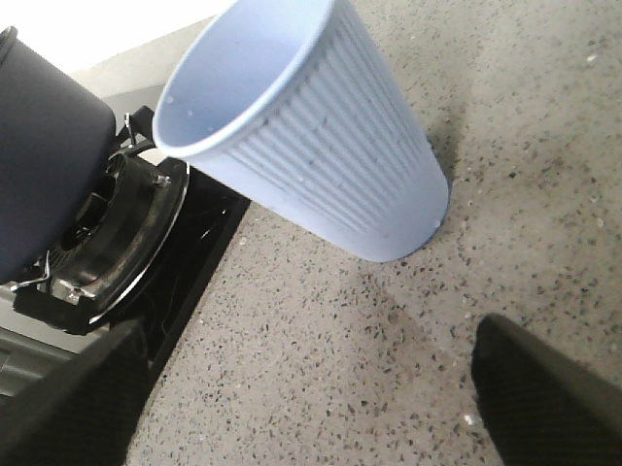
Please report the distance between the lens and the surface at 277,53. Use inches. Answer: Close to 7.7 inches.
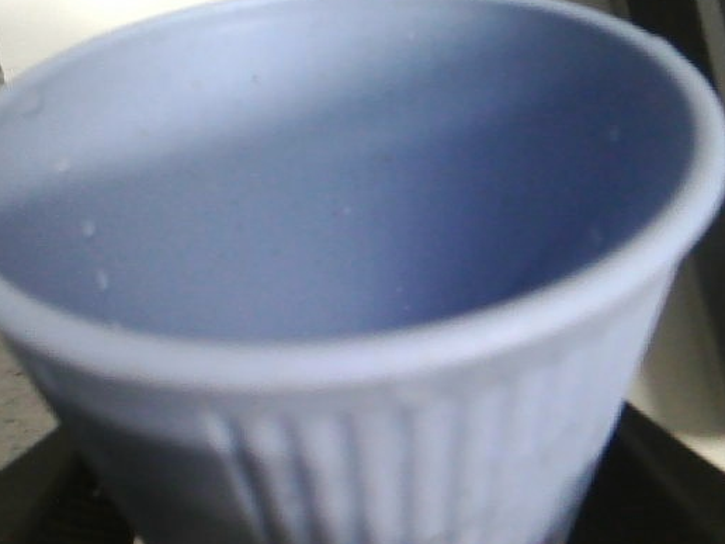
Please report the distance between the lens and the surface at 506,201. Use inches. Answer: Close to 4.3 inches.
